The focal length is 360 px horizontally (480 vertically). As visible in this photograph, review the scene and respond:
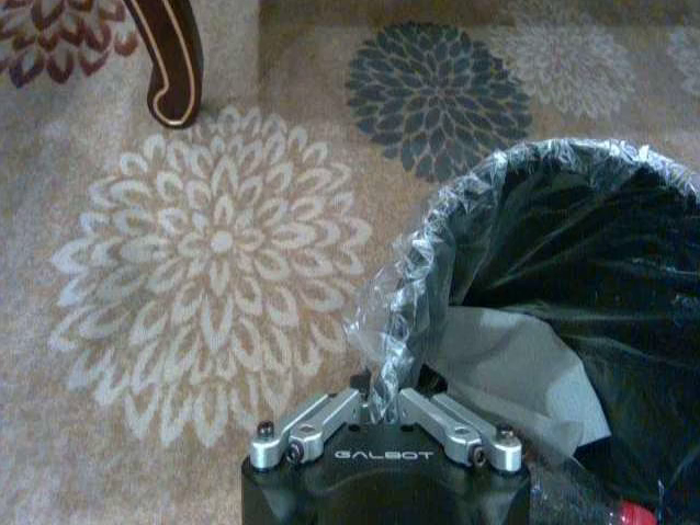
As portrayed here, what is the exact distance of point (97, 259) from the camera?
0.504 metres

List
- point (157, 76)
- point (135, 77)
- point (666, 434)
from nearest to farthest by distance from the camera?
point (666, 434)
point (157, 76)
point (135, 77)

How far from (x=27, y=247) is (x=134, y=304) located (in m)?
0.173

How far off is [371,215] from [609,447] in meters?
0.386

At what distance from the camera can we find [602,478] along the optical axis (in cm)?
25.8

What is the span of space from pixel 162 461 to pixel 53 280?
0.257m

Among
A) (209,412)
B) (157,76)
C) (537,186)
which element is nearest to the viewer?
(537,186)

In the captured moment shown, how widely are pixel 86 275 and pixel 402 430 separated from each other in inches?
20.70

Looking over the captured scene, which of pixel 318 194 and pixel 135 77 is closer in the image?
pixel 318 194

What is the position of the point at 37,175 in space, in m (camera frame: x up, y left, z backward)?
(0.100, 0.481, -0.552)

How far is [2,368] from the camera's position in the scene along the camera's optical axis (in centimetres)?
43.7

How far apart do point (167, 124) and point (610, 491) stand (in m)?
0.681

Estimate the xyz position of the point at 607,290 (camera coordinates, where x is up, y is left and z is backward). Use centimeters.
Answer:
(-1.5, -18.0, -24.5)

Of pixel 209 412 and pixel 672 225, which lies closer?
pixel 672 225

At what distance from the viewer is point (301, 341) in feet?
1.573

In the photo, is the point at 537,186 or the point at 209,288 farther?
the point at 209,288

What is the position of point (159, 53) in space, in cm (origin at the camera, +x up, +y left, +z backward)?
(23.2, 28.1, -52.7)

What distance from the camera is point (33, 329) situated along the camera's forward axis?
0.458 meters

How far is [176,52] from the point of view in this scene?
0.529m

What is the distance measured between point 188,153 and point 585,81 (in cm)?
80.5

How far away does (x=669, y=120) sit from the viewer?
0.725 meters

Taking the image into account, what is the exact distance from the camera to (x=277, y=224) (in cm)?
55.1

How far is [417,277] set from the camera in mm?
167
